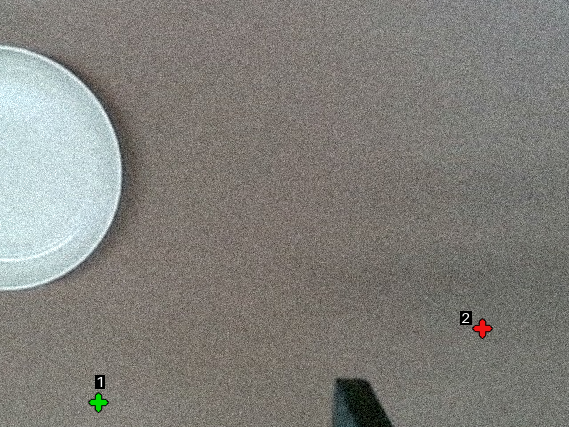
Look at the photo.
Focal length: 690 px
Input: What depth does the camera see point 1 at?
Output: around 60.6 cm
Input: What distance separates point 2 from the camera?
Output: around 62.9 cm
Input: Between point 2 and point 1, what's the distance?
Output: around 33.8 cm
